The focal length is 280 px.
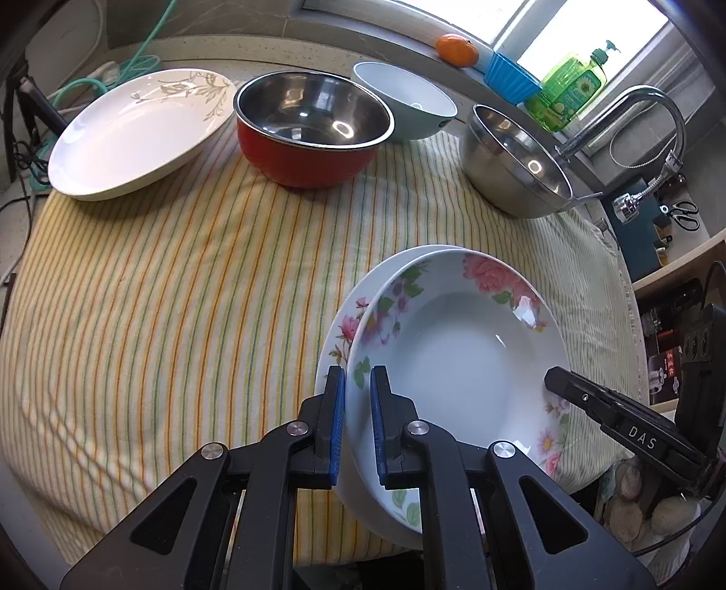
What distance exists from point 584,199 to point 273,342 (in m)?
0.464

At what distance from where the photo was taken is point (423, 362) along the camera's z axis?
16.0cm

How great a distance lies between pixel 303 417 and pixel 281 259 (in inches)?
4.36

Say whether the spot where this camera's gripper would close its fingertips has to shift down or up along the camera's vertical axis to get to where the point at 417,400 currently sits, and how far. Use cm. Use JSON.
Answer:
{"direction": "down", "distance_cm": 2.3}

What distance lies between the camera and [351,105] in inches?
7.25

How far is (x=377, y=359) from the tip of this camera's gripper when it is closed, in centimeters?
1.3

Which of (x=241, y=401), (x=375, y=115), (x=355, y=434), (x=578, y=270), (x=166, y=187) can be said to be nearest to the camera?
(x=355, y=434)

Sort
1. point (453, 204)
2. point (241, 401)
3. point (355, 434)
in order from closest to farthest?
point (355, 434) → point (241, 401) → point (453, 204)

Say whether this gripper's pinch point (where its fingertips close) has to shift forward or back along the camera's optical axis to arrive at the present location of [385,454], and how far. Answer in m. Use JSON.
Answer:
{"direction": "back", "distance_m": 0.060}

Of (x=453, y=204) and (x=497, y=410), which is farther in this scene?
(x=453, y=204)

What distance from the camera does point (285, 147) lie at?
0.133m

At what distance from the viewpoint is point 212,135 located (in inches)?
5.89

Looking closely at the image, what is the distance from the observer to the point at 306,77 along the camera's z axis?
168 millimetres

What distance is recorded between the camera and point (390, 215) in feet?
0.686

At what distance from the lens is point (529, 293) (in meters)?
0.179

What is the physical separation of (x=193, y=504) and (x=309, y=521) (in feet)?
0.365

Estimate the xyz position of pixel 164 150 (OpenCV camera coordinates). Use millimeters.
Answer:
(-158, -123, 162)

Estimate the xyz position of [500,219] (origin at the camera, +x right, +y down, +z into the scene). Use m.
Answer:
(0.152, -0.087, 0.261)

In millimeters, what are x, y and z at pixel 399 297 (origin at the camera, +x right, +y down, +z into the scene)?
(22, -2, 146)

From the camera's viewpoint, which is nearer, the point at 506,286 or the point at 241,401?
the point at 241,401

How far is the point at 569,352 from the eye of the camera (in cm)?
24.2

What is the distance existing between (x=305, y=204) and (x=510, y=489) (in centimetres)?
19.4

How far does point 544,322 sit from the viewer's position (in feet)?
0.584

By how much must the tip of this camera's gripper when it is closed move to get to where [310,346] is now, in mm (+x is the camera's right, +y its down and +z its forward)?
(-27, -9, 28)

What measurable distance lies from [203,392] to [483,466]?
0.447ft

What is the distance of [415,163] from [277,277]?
17.8 centimetres

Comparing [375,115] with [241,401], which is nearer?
[241,401]
